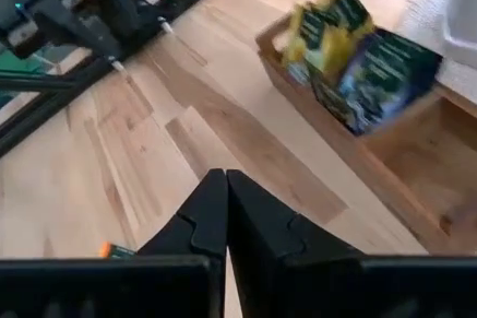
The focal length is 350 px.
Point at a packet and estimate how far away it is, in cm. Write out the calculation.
Pixel: (390, 73)
Endpoints: (362, 133), (407, 40)
Span in pixels = √((407 - 362)² + (133 - 40)²) = 103 px
Actual span ≈ 7.7 cm
Depth = focal length × actual span / span in pixels = 350 × 7.7 / 103 = 26.2 cm
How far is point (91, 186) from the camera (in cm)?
44.6
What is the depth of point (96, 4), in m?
0.379
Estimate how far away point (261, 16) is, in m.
0.497
